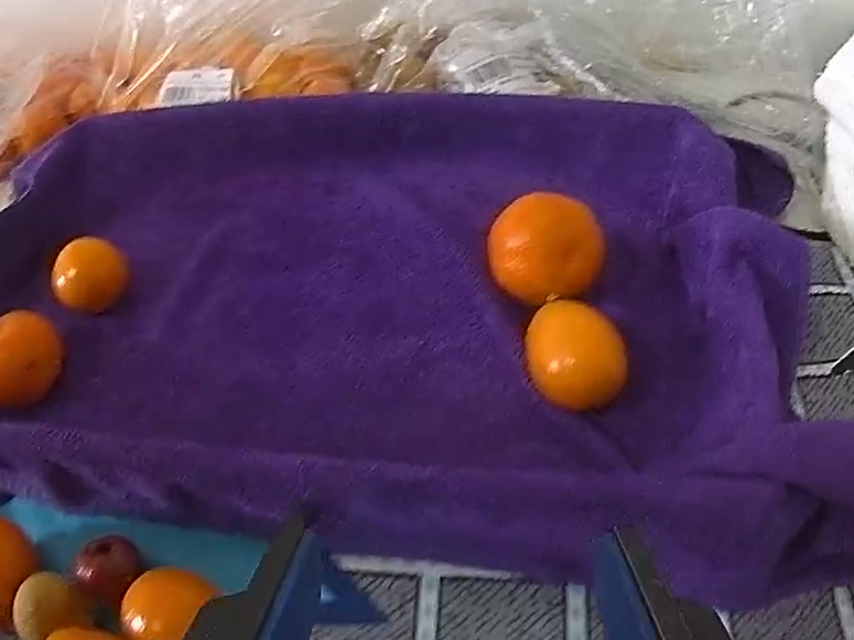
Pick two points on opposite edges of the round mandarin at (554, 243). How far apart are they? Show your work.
Actual span: about 4.2 cm
Endpoints: (488, 260), (601, 232)
Span in pixels = sqrt((601 - 488)^2 + (260 - 232)^2) = 116 px
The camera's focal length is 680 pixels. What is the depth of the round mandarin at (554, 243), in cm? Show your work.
Distance from the camera = focal length * actual span / span in pixels = 680 * 4.2 / 116 = 24.6 cm
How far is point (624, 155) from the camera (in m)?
0.299
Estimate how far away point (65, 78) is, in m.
0.371
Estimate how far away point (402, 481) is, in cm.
17.6
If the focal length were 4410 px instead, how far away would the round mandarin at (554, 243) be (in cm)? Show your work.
Distance from the camera = focal length * actual span / span in pixels = 4410 * 4.2 / 116 = 159.7 cm
